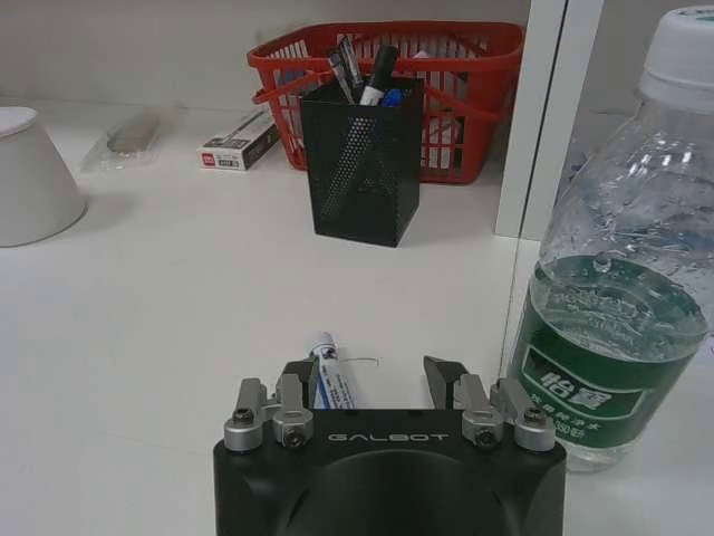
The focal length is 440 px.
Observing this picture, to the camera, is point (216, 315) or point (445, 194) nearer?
point (216, 315)

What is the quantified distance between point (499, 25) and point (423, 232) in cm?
26.1

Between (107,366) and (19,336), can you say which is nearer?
(107,366)

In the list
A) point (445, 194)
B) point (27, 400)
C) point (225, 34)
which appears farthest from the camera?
point (225, 34)

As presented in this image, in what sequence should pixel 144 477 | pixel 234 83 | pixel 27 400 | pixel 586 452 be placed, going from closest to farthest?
pixel 586 452 → pixel 144 477 → pixel 27 400 → pixel 234 83

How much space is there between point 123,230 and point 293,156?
0.18m

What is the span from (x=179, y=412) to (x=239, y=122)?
1.312 feet

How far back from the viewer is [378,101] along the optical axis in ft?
1.07

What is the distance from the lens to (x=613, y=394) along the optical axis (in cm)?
15.6

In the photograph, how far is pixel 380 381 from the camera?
0.24 m

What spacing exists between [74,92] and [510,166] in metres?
0.76

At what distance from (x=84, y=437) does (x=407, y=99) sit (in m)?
0.28

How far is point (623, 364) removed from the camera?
147mm

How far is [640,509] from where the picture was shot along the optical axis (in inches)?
7.23

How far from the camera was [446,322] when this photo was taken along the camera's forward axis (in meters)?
0.28

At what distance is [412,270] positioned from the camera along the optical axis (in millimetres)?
320

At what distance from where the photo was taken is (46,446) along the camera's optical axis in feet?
0.74

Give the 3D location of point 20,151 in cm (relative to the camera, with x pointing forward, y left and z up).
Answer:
(35.3, 27.1, 9.8)

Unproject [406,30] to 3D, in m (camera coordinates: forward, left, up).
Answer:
(0.487, -0.062, 0.270)

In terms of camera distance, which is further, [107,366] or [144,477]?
[107,366]

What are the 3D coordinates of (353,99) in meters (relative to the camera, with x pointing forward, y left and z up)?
(0.342, -0.001, 0.135)

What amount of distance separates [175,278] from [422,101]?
0.757 ft

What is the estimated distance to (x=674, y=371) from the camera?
14.8 centimetres
